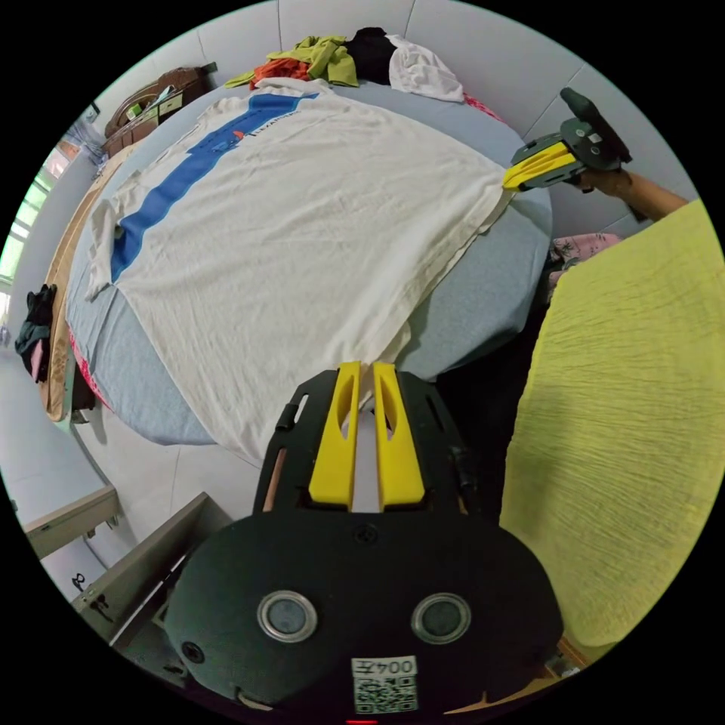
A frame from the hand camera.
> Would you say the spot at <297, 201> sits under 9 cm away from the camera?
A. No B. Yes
A
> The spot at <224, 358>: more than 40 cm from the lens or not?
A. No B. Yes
A
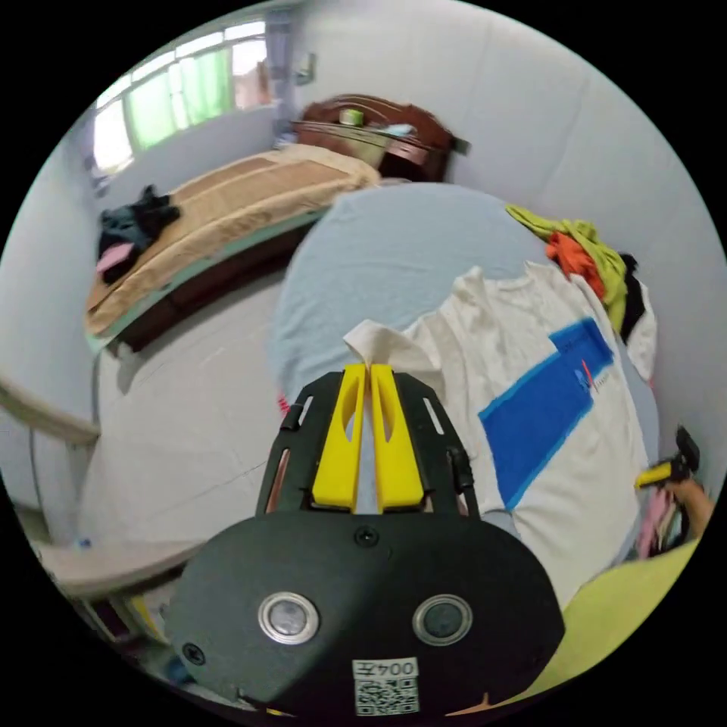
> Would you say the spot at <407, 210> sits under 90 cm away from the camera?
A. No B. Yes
B
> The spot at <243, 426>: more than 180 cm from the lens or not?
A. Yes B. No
B
